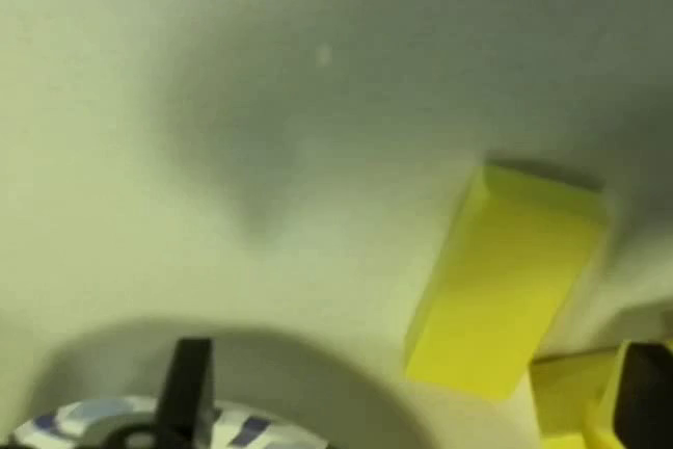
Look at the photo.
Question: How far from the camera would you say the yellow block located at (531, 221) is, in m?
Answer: Around 0.172 m.

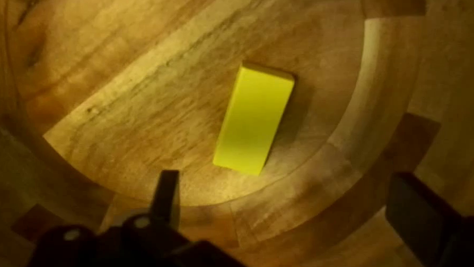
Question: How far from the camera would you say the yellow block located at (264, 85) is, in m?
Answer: Around 0.203 m.

